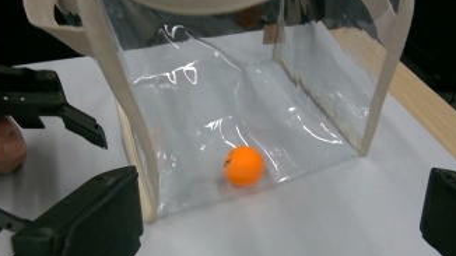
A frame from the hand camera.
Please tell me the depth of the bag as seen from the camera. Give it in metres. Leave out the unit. 0.427
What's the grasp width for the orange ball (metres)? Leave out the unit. 0.037
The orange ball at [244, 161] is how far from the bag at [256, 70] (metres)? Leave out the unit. 0.193
